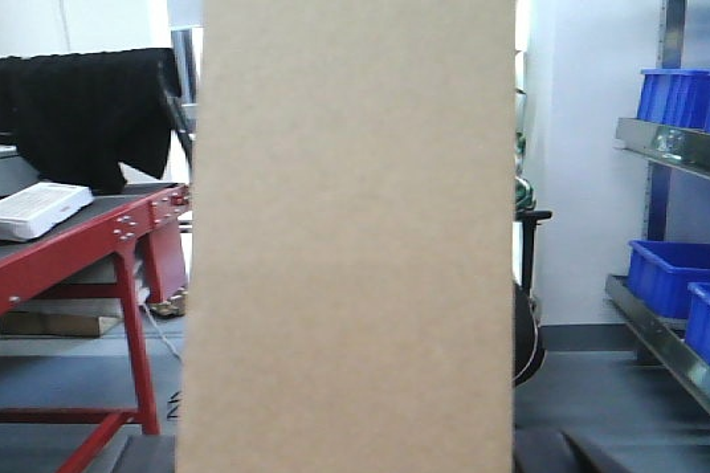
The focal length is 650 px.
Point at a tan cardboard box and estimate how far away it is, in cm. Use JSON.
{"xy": [350, 333], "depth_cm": 8.8}
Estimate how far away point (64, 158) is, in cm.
207.5
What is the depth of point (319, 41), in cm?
9.1
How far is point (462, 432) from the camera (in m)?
0.087
